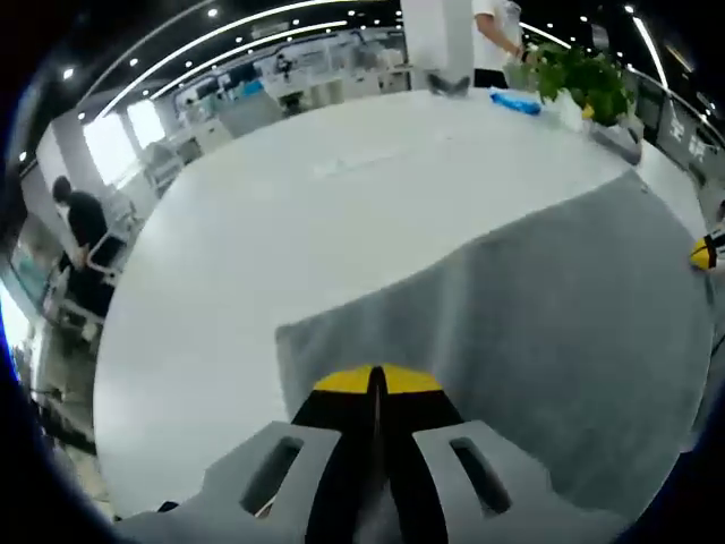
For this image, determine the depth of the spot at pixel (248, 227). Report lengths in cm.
Around 29.6 cm.
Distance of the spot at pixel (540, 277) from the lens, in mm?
Around 173 mm.
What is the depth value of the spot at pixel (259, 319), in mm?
Around 193 mm.
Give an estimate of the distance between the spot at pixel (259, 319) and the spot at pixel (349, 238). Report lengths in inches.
Around 4.6 in.
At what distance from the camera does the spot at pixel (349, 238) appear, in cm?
Around 24.3 cm.
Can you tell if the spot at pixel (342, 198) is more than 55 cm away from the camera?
No.
